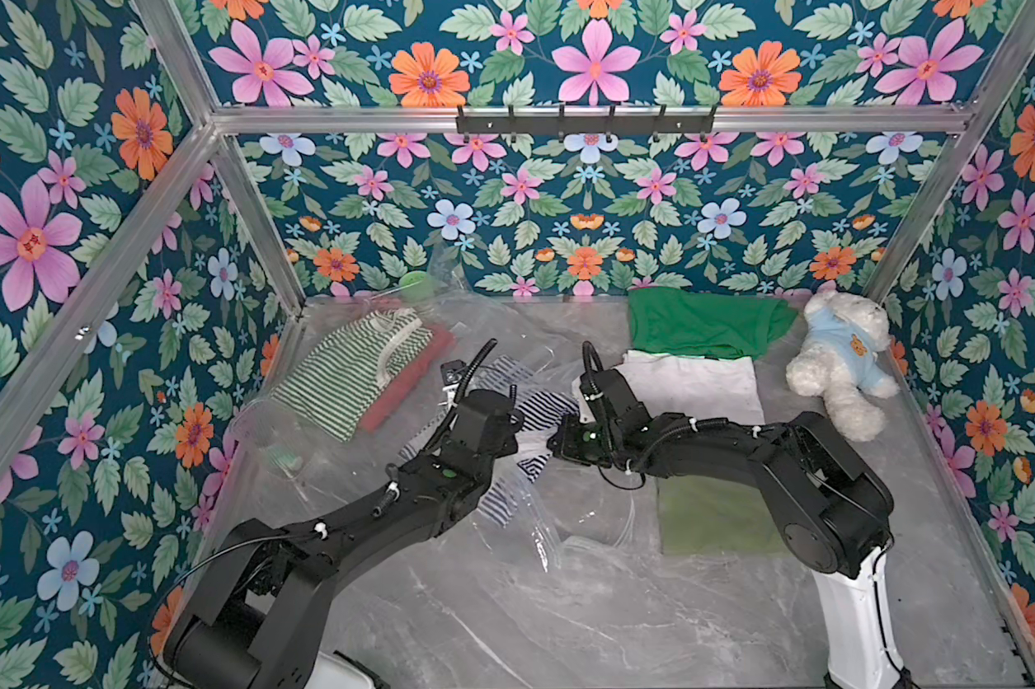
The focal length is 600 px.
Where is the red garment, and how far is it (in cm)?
(415, 367), 106.2 cm
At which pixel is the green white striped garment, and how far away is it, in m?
(333, 385), 1.039 m
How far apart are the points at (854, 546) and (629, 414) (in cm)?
32.4
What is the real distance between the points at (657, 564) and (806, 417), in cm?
38.8
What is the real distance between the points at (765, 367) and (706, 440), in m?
0.511
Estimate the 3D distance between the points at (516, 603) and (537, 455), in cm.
22.7
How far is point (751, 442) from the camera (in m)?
0.608
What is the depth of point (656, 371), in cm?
108.1
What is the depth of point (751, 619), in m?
0.840
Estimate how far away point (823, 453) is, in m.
0.572
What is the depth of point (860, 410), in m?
0.974
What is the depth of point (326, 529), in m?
0.498
